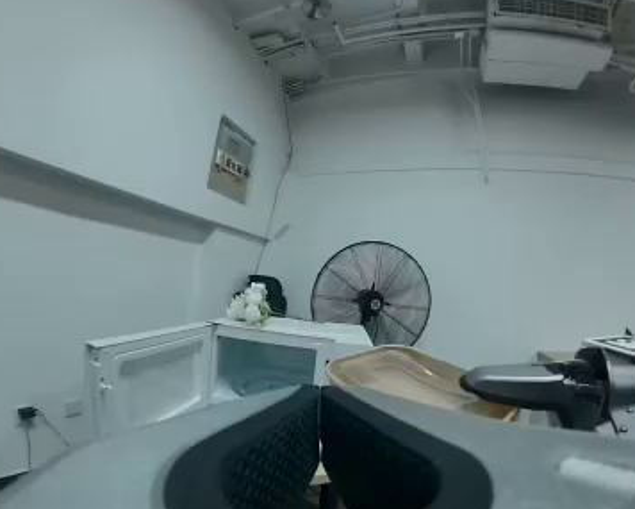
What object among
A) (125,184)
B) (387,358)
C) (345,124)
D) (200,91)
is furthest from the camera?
(345,124)

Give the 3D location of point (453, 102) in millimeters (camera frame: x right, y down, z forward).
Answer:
(1192, -1329, 2027)

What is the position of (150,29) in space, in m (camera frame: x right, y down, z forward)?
(-0.882, -1.194, 1.038)

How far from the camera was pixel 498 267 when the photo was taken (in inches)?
69.47

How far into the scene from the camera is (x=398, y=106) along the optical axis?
7.175 feet

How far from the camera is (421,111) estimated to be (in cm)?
211.4

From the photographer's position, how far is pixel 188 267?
164.5cm

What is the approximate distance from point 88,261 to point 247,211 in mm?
1176

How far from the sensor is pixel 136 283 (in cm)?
131.0

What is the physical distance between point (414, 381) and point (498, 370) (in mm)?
79

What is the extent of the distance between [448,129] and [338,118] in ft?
3.28

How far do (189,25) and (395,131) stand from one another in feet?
5.74

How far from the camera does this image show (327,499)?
2.886 feet

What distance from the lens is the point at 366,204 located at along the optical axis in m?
2.17

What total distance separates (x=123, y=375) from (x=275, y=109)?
2418mm

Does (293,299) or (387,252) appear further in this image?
(293,299)

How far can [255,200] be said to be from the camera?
212.9cm

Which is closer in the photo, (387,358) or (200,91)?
(387,358)

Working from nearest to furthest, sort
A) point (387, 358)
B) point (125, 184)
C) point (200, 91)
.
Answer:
point (387, 358) < point (125, 184) < point (200, 91)

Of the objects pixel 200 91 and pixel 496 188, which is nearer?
pixel 200 91

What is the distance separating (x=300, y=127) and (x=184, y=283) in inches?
70.91

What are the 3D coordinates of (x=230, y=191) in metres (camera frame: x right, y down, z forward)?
(-0.620, -0.449, 1.854)

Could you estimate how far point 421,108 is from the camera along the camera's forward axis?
2117mm
